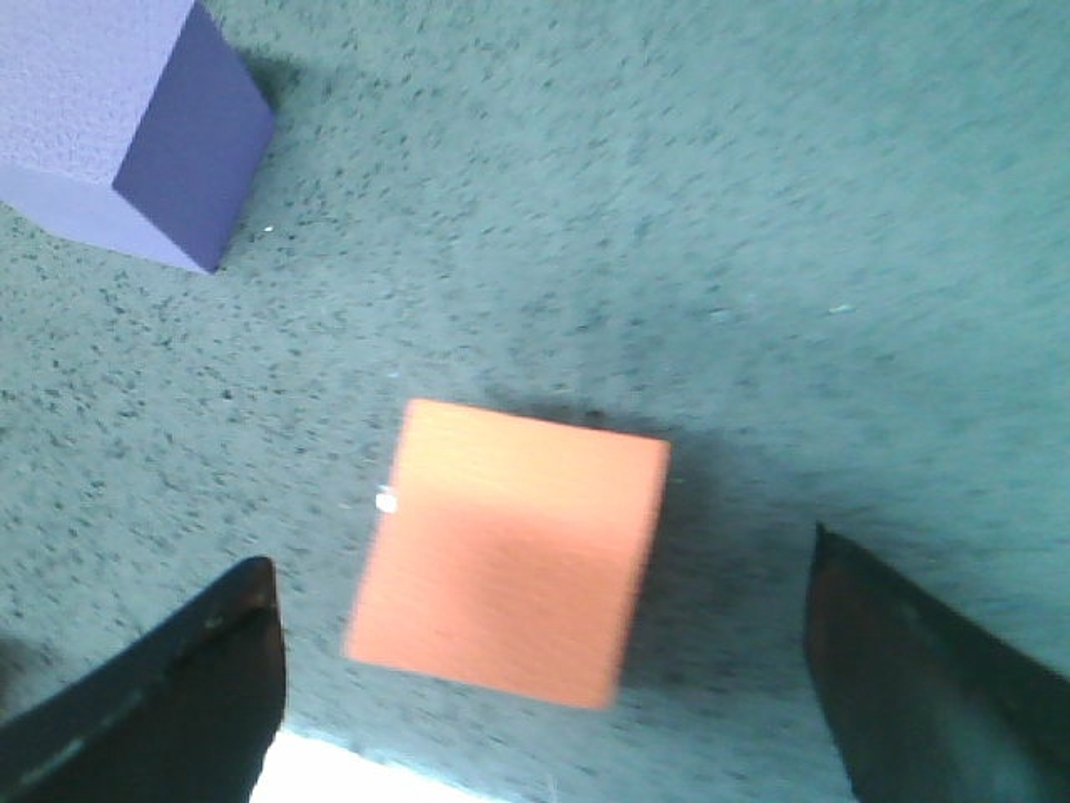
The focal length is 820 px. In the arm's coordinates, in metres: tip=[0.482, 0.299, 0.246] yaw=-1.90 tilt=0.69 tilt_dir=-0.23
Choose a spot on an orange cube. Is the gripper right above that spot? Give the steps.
Orange cube: at (504, 576)
Spot straight below the gripper: (573, 627)
Offset right in the picture ≈ -0.015 m
Offset up in the picture ≈ 0.011 m
Picture right, in the arm's axes = (cos(yaw), sin(yaw)) = (cos(-1.90), sin(-1.90)) = (-0.323, -0.946)
Picture up, in the arm's axes = (-sin(yaw), cos(yaw)) = (0.946, -0.323)
Move = offset right × picture right + offset up × picture up = -0.015 × (-0.323, -0.946) + 0.011 × (0.946, -0.323) = (0.015, 0.011) m
Target = tip + move = (0.482, 0.299) + (0.015, 0.011) = (0.497, 0.310) m
Length of the move = √(0.015² + 0.011²) = 0.019 m
Lined up (within 0.02 m)? 0.019 < 0.02, so yes
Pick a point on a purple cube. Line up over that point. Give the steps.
Purple cube: at (136, 121)
Spot straight below the gripper: (573, 627)
Offset right in the picture ≈ -0.109 m
Offset up in the picture ≈ 0.127 m
Picture right, in the arm's axes = (cos(yaw), sin(yaw)) = (cos(-1.90), sin(-1.90)) = (-0.323, -0.946)
Picture up, in the arm's axes = (-sin(yaw), cos(yaw)) = (0.946, -0.323)
Move = offset right × picture right + offset up × picture up = -0.109 × (-0.323, -0.946) + 0.127 × (0.946, -0.323) = (0.155, 0.062) m
Target = tip + move = (0.482, 0.299) + (0.155, 0.062) = (0.637, 0.361) m
Length of the move = √(0.155² + 0.062²) = 0.167 m
Lined up to begin with (within 0.02 m)? 0.167 ≥ 0.02, so no
